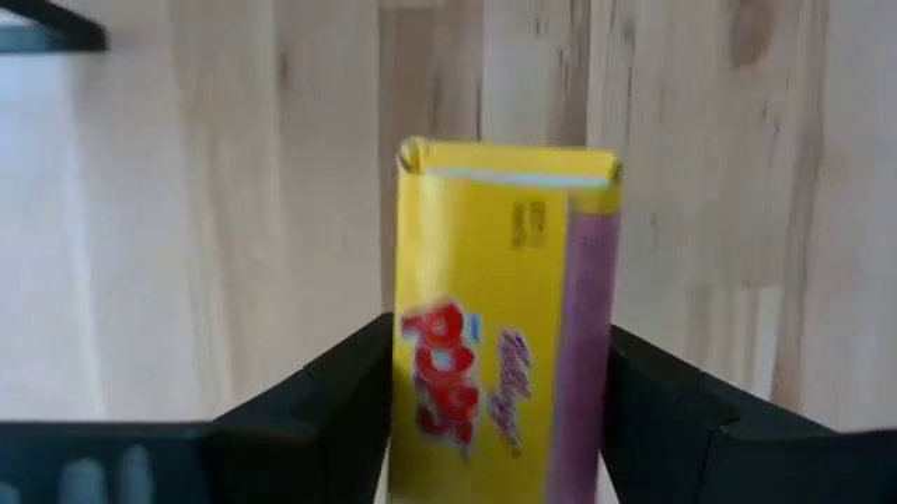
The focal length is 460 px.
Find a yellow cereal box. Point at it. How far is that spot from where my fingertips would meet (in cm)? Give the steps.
Where the fingertips would meet: at (494, 335), depth ≈ 11.0 cm
Yellow cereal box: at (509, 219), depth ≈ 7.1 cm
Ahead = object depth − fingertip depth = 7.1 − 11.0 = -3.9 cm
Right of the fingertips ≈ -0.1 cm
Down from the fingertips ≈ -2.5 cm
Straight-line distance = √(ahead² + right² + down²) = √((-3.9)² + (-0.1)² + (-2.5)²) = 4.6 cm
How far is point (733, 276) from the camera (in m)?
0.198
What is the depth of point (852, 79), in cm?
18.6
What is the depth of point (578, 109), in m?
0.190
